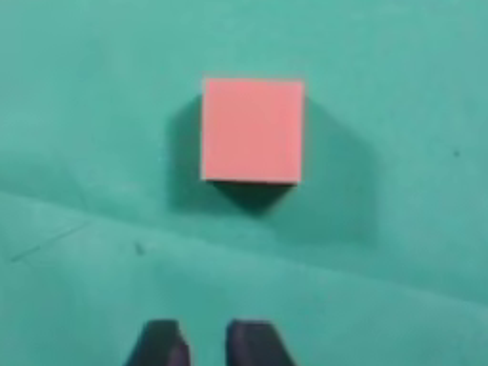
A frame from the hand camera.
The physical width of the cube comes out to 35 mm.
The camera sees the cube at a depth of 332 mm.
